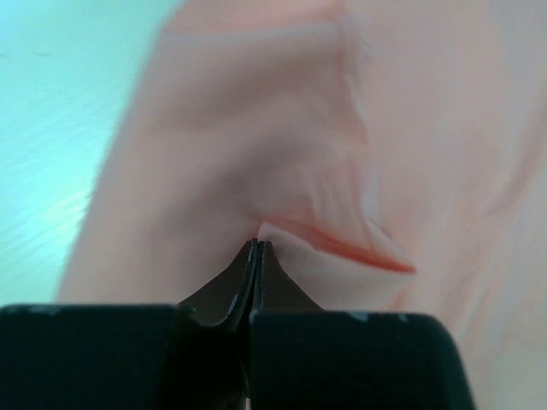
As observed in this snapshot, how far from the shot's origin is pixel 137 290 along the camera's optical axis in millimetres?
151

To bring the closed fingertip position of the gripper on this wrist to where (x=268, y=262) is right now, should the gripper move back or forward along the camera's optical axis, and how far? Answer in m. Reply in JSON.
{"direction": "back", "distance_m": 0.037}

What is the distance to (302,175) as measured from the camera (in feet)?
0.509

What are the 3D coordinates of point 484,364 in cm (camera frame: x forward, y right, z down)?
(19.9, 12.8, 9.5)

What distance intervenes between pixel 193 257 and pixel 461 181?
14.2 centimetres

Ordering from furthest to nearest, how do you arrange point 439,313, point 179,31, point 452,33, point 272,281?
1. point 439,313
2. point 452,33
3. point 179,31
4. point 272,281

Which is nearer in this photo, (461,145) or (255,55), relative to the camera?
(255,55)

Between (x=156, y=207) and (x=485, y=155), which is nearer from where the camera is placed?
(x=156, y=207)

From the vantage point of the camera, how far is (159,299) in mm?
155

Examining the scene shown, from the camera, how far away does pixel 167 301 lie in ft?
0.512

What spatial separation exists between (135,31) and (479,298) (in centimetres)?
22.1

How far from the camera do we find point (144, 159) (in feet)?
0.468

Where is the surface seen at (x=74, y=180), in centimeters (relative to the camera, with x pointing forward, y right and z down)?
(14.0, -8.3, -1.1)

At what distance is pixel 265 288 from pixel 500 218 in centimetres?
16.0

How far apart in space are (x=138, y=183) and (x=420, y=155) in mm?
136

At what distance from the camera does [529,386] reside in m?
0.210

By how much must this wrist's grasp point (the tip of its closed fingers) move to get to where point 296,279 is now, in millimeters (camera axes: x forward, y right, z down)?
(14, 18, 18)

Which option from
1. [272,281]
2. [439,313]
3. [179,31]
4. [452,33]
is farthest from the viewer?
[439,313]

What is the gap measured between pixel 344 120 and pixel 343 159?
1.8 centimetres

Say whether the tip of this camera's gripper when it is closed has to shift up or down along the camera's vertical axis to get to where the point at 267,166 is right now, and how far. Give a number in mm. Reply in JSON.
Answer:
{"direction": "up", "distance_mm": 36}

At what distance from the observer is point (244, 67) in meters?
0.144

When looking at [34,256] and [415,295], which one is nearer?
[34,256]

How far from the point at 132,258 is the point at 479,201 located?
0.584 feet

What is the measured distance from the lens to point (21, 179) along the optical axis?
13.6cm

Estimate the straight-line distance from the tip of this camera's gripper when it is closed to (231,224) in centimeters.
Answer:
1.7

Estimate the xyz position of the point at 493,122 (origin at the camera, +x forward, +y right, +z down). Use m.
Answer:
(0.173, 0.115, -0.044)

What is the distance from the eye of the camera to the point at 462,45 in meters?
0.163
